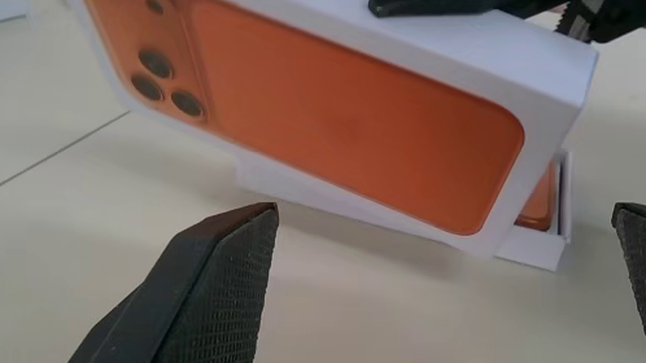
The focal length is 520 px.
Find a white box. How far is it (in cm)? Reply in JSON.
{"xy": [519, 75], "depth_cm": 13.6}
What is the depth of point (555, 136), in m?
0.145
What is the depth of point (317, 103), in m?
0.171
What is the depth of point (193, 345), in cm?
6.5
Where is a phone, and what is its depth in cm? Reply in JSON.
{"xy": [406, 114], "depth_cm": 15.9}
